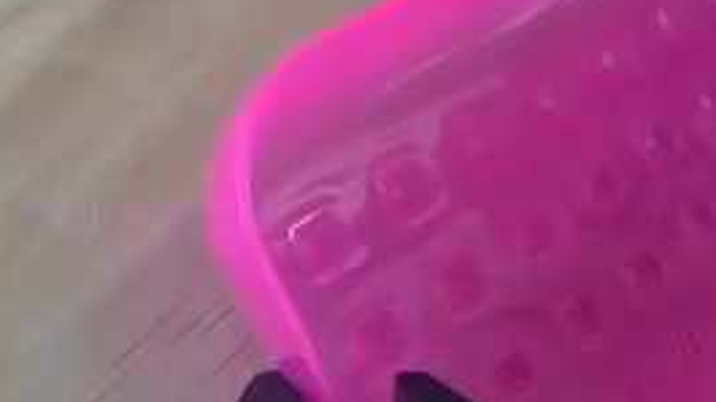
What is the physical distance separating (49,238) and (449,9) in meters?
0.078

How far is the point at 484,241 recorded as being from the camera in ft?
0.472

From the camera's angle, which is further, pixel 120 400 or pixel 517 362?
pixel 517 362

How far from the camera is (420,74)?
149 millimetres

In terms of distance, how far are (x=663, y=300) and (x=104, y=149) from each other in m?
0.098

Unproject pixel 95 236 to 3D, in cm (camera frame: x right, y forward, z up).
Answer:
(-3.8, 12.2, -0.5)

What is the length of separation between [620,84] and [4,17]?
4.22 inches

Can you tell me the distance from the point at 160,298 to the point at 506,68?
0.073m

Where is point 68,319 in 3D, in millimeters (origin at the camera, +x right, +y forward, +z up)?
(-40, 118, -16)

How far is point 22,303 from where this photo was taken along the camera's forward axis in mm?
115

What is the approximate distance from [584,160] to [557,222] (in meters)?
0.014

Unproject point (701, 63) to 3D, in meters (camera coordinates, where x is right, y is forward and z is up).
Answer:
(0.065, 0.176, 0.026)

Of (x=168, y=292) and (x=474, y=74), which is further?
(x=474, y=74)

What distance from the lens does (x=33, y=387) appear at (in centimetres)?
11.4

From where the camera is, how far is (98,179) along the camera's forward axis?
12.4cm

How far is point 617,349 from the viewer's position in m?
0.150

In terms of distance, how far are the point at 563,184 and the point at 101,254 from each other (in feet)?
0.258

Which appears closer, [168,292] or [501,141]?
[168,292]

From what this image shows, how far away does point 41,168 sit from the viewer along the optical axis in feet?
0.397

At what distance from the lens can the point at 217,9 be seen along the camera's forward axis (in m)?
0.140

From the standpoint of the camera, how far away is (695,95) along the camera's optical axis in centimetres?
17.3
